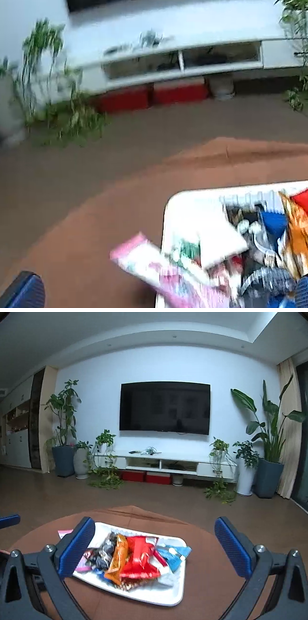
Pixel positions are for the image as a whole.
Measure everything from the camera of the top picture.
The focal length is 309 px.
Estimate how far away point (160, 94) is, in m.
1.981
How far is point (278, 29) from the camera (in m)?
1.634
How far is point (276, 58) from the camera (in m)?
1.706
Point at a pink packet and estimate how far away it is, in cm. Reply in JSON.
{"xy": [173, 283], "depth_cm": 25.5}
